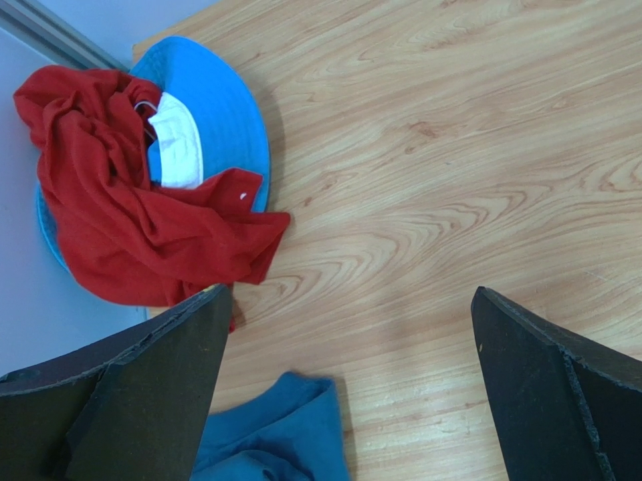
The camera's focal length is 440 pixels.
1. Identify whichever of the spot at [163, 27] and the spot at [232, 429] lies farther from the camera.
1) the spot at [232, 429]
2) the spot at [163, 27]
2
2. quick q: the spot at [118, 190] farther from cam than the spot at [59, 237]?
1) No
2) Yes
1
3. How far away from the viewer does the spot at [394, 398] sit?
1) 170mm
2) 309mm
2
4. Where along the depth axis is the spot at [133, 278], counting from the camera?
1) 374mm
2) 616mm
1
5. What's the camera depth reading for the spot at [241, 310]?
1) 1685mm
2) 378mm
3) 3557mm
4) 798mm
2
6. Work out how far the spot at [118, 190] is from the spot at [163, 27].
1) 146mm
2) 258mm
2
